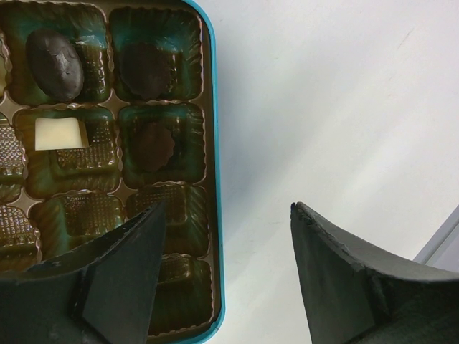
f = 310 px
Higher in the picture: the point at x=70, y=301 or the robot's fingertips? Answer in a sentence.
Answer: The robot's fingertips are higher in the picture.
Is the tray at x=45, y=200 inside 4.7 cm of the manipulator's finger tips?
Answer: nope
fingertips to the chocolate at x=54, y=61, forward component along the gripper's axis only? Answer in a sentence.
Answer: Counting only the direction the gripper points, the chocolate at x=54, y=61 is ahead of the jaw tips by 5.5 cm.
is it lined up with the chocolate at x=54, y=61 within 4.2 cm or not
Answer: nope
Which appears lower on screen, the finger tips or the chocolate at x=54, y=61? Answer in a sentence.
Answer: The finger tips are lower in the picture.
